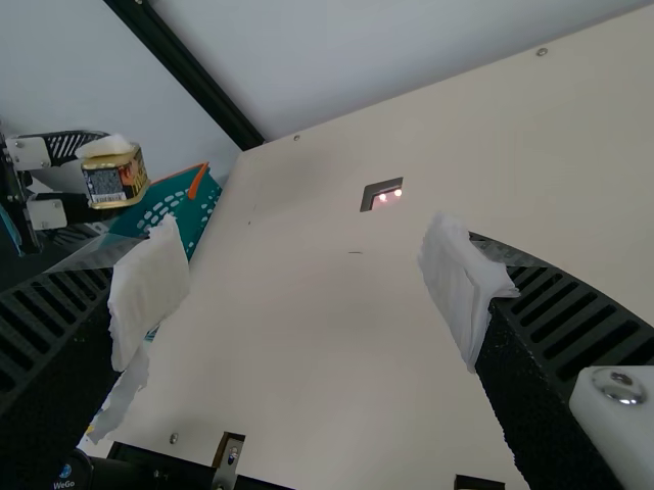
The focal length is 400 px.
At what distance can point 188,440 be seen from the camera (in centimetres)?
51.7

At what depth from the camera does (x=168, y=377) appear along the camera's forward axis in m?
0.608

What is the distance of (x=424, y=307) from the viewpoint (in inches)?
17.37

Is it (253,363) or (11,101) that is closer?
(253,363)

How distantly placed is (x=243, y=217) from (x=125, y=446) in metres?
0.404

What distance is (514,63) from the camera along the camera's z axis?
57.2 cm

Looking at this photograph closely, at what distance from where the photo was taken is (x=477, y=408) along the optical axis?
0.358m

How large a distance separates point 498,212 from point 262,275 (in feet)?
1.141

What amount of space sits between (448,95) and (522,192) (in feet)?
0.784

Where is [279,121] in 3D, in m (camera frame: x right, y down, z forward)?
(-0.104, -0.262, 0.854)

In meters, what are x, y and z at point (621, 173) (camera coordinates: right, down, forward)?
(0.298, -0.073, 0.403)

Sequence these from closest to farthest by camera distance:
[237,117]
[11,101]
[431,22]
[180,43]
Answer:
[431,22] → [180,43] → [237,117] → [11,101]

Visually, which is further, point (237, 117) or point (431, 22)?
point (237, 117)

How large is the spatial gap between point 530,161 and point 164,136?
2.733 ft

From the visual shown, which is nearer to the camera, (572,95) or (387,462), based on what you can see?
(387,462)

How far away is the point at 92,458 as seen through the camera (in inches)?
18.43

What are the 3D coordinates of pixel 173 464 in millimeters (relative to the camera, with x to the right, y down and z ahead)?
(-199, 283, 510)

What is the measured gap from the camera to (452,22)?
1.990 ft

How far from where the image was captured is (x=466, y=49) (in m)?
0.633

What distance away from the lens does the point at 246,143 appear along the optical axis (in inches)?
34.79

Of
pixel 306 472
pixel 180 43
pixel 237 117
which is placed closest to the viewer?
pixel 306 472

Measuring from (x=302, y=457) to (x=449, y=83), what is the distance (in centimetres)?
56.7

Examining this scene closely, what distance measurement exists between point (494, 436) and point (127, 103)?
3.161 feet
